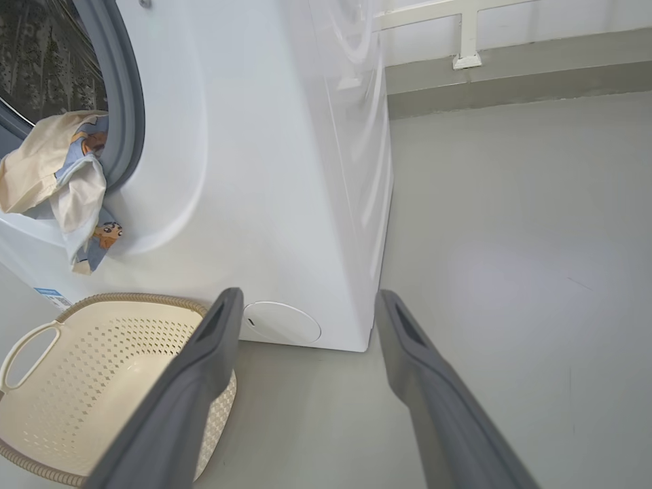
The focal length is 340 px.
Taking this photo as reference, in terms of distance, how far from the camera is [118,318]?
0.487 meters

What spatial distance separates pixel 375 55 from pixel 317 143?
302 millimetres

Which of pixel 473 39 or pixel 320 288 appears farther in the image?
pixel 473 39

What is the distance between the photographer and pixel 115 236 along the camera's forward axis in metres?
0.368

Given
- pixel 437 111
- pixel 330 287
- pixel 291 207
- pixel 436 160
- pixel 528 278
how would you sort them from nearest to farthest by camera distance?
pixel 291 207 < pixel 330 287 < pixel 528 278 < pixel 436 160 < pixel 437 111

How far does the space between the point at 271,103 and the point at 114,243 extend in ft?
0.993

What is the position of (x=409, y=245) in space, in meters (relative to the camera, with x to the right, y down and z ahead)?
(0.142, 0.002, 0.591)

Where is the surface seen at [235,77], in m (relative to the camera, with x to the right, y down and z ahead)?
(-0.057, -0.105, 0.206)

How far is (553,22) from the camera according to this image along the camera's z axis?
0.896 meters

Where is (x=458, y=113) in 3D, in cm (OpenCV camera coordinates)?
(34.3, -33.9, 89.7)

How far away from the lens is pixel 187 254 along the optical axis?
14.22 inches

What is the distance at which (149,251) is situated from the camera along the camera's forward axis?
0.376 m

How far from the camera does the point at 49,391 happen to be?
0.431m

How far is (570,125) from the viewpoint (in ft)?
2.464

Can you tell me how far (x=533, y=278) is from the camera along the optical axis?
1.620 ft

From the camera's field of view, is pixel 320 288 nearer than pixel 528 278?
Yes

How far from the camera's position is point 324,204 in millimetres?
269

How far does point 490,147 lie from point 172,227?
0.690 metres

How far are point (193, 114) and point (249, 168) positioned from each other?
0.189 feet

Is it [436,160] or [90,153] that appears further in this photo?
[436,160]

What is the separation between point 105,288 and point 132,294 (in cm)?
5.2

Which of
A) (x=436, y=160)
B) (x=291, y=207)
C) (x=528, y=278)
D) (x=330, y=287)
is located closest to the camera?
(x=291, y=207)

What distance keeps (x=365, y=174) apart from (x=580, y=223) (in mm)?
382
